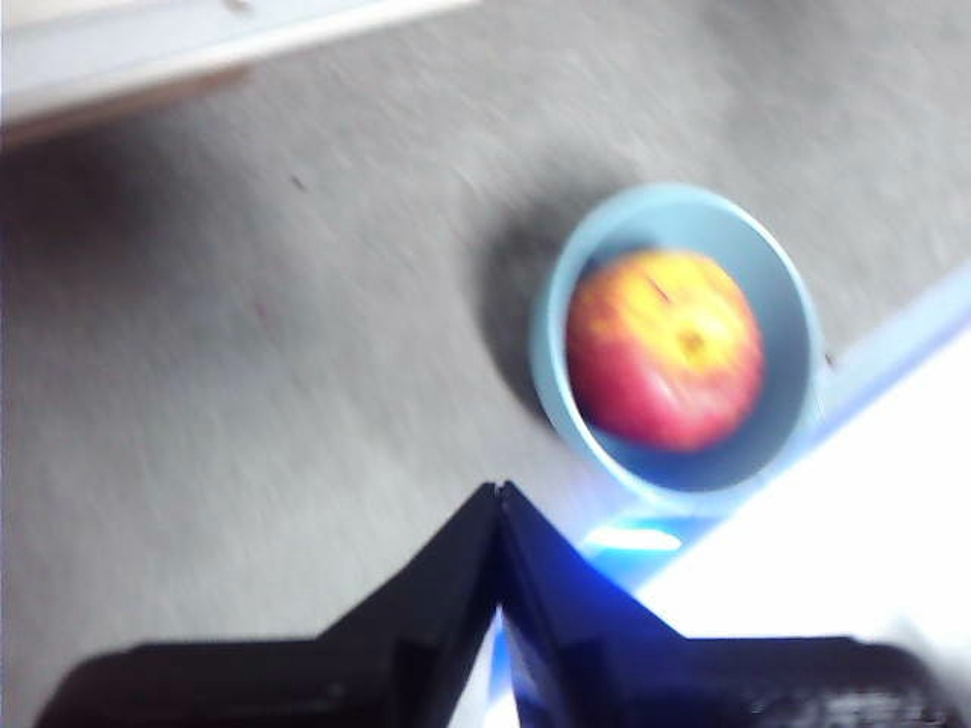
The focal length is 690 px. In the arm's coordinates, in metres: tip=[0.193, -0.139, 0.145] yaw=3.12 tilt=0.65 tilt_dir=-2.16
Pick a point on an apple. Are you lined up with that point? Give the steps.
Apple: at (666, 349)
Going straight down, the gripper lands at: (355, 512)
Error right in the picture ~ 0.094 m
Error up in the picture ~ 0.055 m
Picture right, in the arm's axes = (cos(yaw), sin(yaw)) = (cos(3.12), sin(3.12)) = (-1.000, 0.022)
Picture up, in the arm's axes = (-sin(yaw), cos(yaw)) = (-0.022, -1.000)
Move = error right * picture right + error up * picture up = 0.094 * (-1.000, 0.022) + 0.055 * (-0.022, -1.000) = (-0.095, -0.053) m
New position = tip + move = (0.193, -0.139) + (-0.095, -0.053) = (0.098, -0.192) m
Distance to move = sqrt((-0.095)**2 + (-0.053)**2) = 0.109 m
Lined up (within 0.02 m)? 0.109 >= 0.02, so no
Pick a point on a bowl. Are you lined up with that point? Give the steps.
Bowl: at (789, 290)
Going straight down, the gripper lands at: (355, 512)
Error right in the picture ~ 0.165 m
Error up in the picture ~ 0.087 m
Picture right, in the arm's axes = (cos(yaw), sin(yaw)) = (cos(3.12), sin(3.12)) = (-1.000, 0.022)
Picture up, in the arm's axes = (-sin(yaw), cos(yaw)) = (-0.022, -1.000)
Move = error right * picture right + error up * picture up = 0.165 * (-1.000, 0.022) + 0.087 * (-0.022, -1.000) = (-0.167, -0.083) m
New position = tip + move = (0.193, -0.139) + (-0.167, -0.083) = (0.026, -0.222) m
Distance to move = sqrt((-0.167)**2 + (-0.083)**2) = 0.186 m
Lined up (within 0.02 m)? 0.186 >= 0.02, so no
